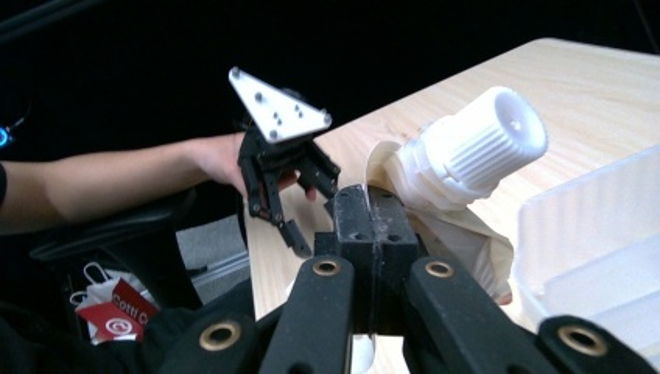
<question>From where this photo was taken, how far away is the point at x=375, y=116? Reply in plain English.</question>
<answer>By my estimate, the point at x=375, y=116 is 587 mm from the camera.</answer>
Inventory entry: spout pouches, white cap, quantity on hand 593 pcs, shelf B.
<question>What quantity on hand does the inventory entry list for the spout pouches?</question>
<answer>The entry lists 593 pcs on hand.</answer>
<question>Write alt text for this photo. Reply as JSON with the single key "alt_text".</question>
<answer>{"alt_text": "A black gripper holding a pouch with a white screw cap over a light wooden table, with a person's arm and another gripper device nearby."}</answer>
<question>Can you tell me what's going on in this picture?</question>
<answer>A black gripper is holding a white-capped pouch at a light wooden table, while a person's hand is at a second black gripper with a white triangular plate, and a clear plastic container sits to the right.</answer>
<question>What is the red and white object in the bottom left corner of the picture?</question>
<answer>It is a red and white paper bag with white handles.</answer>
